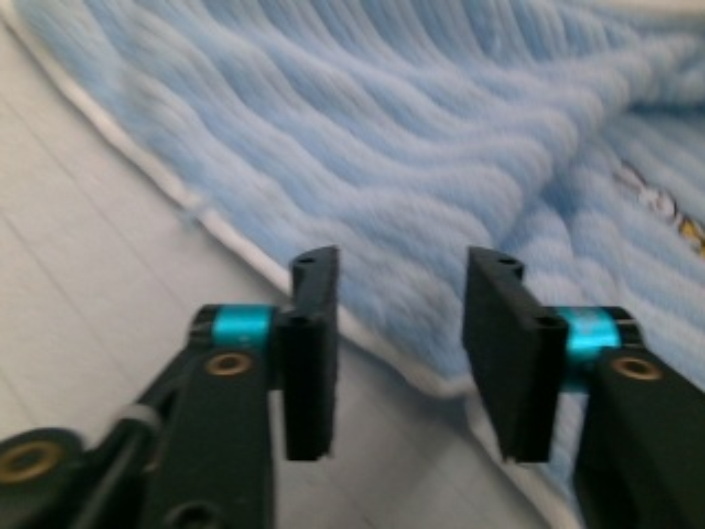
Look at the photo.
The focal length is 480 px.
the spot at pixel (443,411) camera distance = 120 mm
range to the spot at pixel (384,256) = 127 mm
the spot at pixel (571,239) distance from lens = 155 mm
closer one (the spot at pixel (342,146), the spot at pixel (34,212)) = the spot at pixel (34,212)
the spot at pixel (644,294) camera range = 148 mm
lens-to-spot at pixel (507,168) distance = 155 mm
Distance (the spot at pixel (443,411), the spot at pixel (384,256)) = 42 mm
